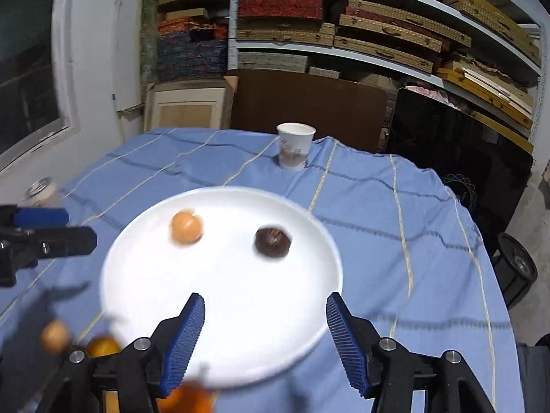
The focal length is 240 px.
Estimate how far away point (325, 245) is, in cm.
27.0
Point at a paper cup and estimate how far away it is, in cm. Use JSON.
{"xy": [296, 136], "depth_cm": 41.9}
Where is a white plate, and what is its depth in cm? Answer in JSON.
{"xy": [266, 307], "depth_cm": 23.6}
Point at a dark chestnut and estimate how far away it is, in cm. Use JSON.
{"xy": [272, 242], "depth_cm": 27.5}
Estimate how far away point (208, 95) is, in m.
1.190
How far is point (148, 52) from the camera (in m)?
1.133
